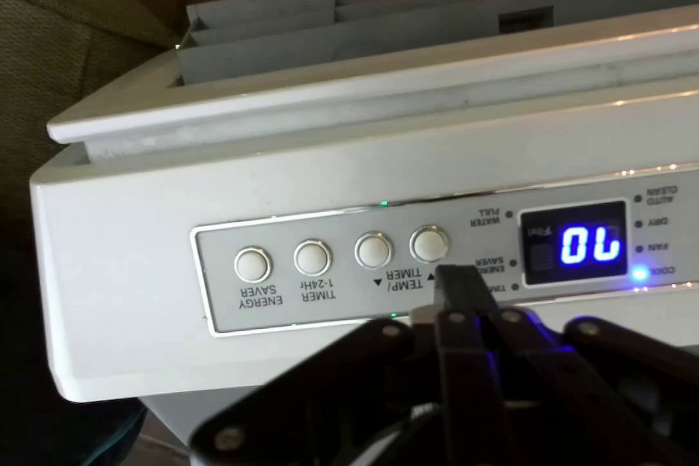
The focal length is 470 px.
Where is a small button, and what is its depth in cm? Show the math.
Pixel: (312, 254)
Opposite edges: (294, 257), (331, 257)
Size in the image = 331 − 294 = 37 px
Physical size ≈ 1.5 cm
Distance from the camera = focal length × physical size / size in the image = 470 × 1.5 / 37 = 19.1 cm
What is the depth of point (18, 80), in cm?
31.1
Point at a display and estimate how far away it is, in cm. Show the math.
Pixel: (574, 237)
Opposite edges: (522, 248), (626, 237)
Size in the image = √((626 − 522)² + (248 − 237)²) = 105 px
Physical size ≈ 4.0 cm
Distance from the camera = focal length × physical size / size in the image = 470 × 4.0 / 105 = 17.9 cm
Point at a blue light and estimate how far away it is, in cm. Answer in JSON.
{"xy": [640, 272], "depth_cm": 19.0}
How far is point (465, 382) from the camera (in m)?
0.093
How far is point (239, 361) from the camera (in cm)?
21.0
